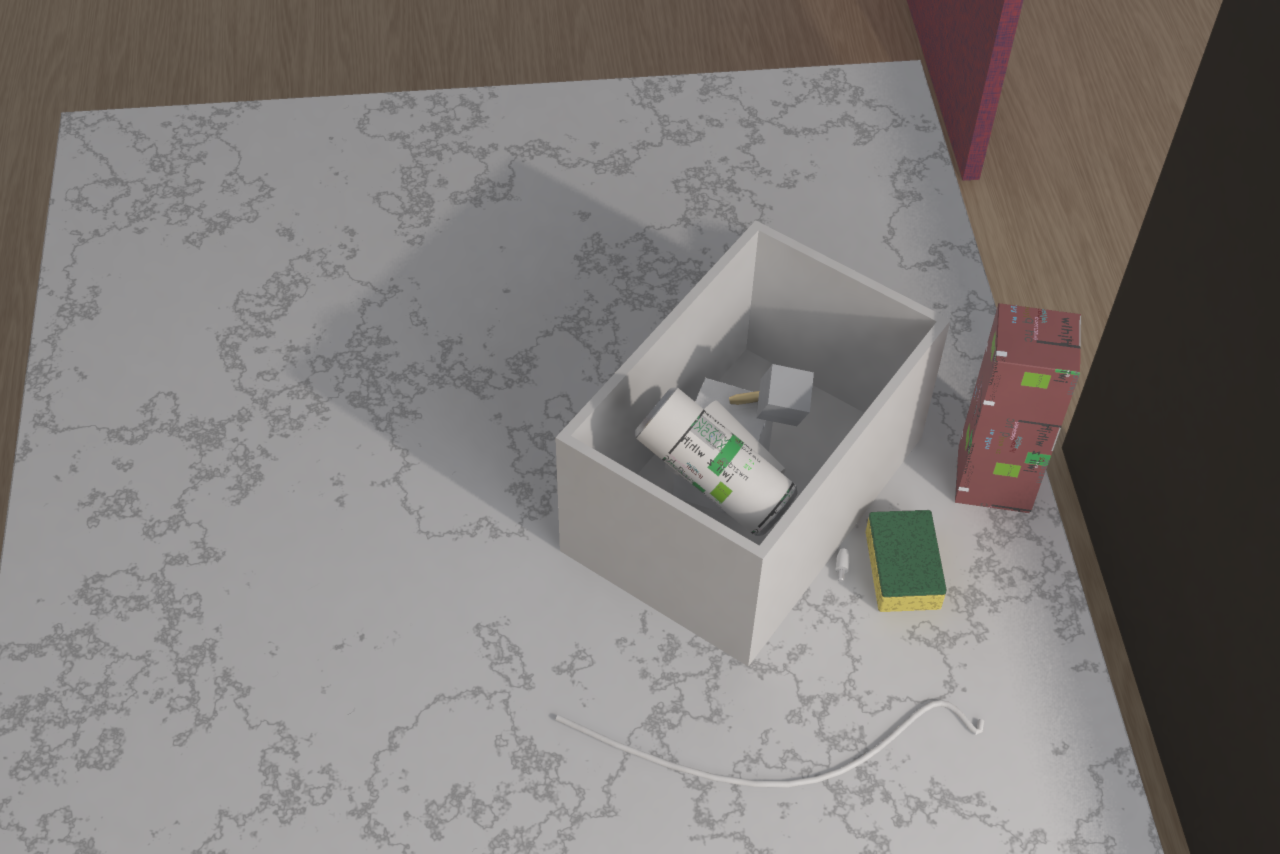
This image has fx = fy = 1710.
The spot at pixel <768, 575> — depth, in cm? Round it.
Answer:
137 centimetres.
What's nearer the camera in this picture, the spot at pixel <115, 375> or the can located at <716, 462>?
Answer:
The can located at <716, 462>.
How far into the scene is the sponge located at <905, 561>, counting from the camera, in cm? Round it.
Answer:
149 centimetres.
